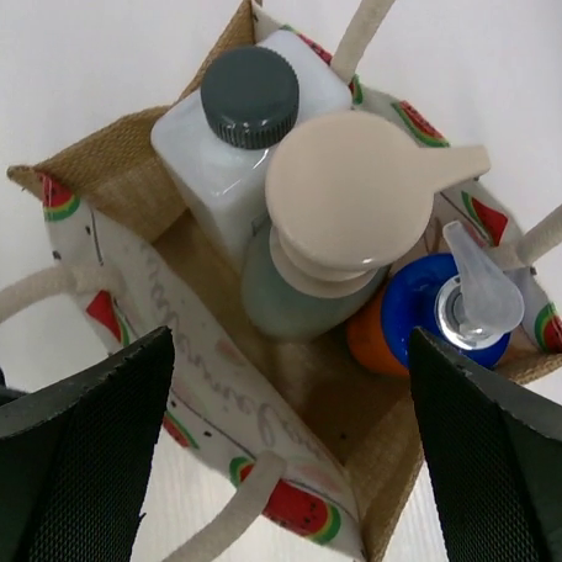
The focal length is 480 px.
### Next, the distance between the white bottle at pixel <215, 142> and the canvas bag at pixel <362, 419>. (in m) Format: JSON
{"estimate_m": 0.21}

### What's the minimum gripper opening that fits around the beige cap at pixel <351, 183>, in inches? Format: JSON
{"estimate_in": 2}

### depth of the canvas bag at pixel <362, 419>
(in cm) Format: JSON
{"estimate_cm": 32}

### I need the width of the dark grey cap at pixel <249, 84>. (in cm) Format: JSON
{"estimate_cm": 3}

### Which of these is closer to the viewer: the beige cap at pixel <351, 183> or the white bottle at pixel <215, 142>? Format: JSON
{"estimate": "beige cap"}

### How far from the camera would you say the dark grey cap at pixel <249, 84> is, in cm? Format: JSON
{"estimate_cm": 17}

